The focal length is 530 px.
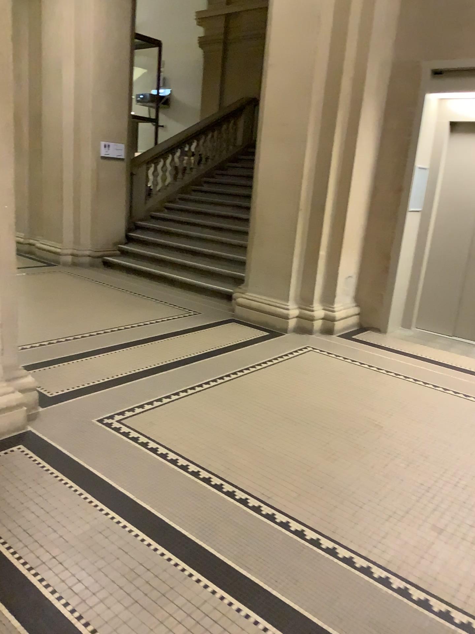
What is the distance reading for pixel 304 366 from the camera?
438 centimetres

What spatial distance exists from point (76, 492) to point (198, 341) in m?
2.41

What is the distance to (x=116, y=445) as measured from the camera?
114 inches

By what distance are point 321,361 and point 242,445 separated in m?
1.70

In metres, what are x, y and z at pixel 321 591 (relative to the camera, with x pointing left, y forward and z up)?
(-0.32, 1.99, -1.06)

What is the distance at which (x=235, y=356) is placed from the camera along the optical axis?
4.48m

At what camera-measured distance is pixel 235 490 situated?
2.59 meters

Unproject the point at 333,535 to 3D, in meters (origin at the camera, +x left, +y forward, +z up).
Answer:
(-0.43, 2.32, -0.99)

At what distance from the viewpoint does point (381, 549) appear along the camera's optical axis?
7.36 feet

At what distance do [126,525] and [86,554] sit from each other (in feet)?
0.74

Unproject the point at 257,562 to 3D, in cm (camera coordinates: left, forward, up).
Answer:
(-8, 212, -101)

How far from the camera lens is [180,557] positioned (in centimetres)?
210

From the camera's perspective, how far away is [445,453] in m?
3.14

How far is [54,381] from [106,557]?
1.80m

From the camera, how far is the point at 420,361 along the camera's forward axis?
4.75 m

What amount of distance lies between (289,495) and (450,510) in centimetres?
79

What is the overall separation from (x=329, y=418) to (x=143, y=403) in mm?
1224

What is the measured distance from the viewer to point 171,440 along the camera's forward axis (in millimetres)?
3008
